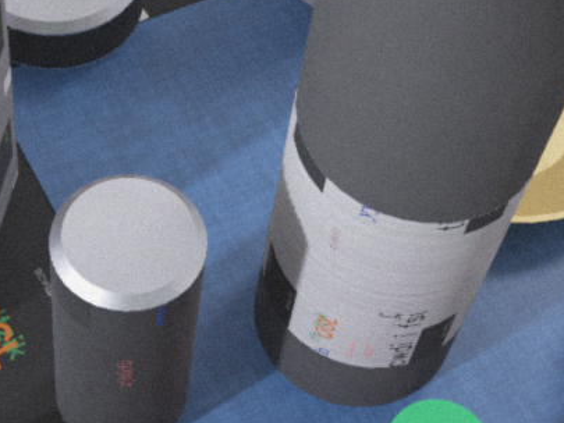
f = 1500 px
How far away from the viewer does the can seen at 124,308 sit, in centimeters? No need to be exact. Write numbers in words.
Answer: Forty-nine centimetres
Along the viewing direction, how far away is point 177,400, in centimeters? No need to be exact. Write numbers in words.
Answer: Fifty-nine centimetres
Of point 123,309 and point 138,124, which sits deeper in the scene?
Answer: Point 138,124
Kindly provide the distance between point 312,324 and the can seen at 124,308. Answer in centimeters. No need to be exact. Write numbers in words.
Answer: Eleven centimetres
Give the depth of point 312,324 relative to the camera. Answer in centimeters. No need to be exact. Write numbers in words.
Answer: Fifty-eight centimetres
Please tell me the depth of point 180,113 as seen from the camera. Answer in centimeters. No need to be exact. Write numbers in words.
Answer: Sixty-nine centimetres
If I'm looking through this camera, how far away is point 215,253, in centimeters? No need to be exact. Write numbers in words.
Answer: Sixty-six centimetres
Please report the distance between the lens and point 59,67. Answer in centimeters. No need to be exact. Write numbers in words.
Answer: Sixty-nine centimetres
